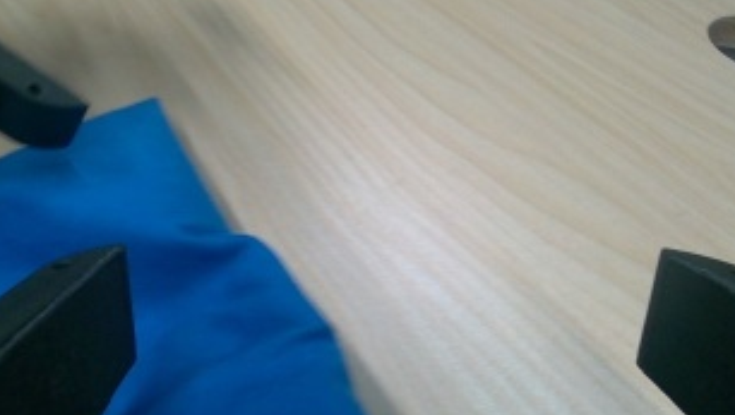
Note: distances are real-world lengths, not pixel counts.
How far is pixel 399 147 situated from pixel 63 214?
119 millimetres

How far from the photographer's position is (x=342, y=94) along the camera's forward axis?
220mm

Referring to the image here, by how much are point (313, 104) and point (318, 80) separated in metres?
0.016

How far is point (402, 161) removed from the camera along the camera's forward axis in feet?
0.651

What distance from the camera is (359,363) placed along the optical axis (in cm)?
14.7

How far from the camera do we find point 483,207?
18.7 cm

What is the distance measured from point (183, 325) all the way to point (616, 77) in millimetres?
212

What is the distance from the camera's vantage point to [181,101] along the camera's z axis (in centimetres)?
21.1

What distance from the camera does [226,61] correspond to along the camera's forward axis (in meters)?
0.229

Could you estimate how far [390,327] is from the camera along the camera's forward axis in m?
0.155

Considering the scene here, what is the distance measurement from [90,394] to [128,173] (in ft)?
0.313

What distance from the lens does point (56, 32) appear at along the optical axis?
0.773ft

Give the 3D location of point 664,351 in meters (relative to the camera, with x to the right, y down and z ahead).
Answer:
(0.045, 0.022, 0.081)

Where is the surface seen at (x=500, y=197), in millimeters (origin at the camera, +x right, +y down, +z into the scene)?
(47, -3, 190)

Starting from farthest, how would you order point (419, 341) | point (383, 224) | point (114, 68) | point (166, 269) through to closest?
1. point (114, 68)
2. point (383, 224)
3. point (419, 341)
4. point (166, 269)

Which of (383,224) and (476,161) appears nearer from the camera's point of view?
(383,224)

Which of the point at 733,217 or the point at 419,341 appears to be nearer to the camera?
the point at 419,341
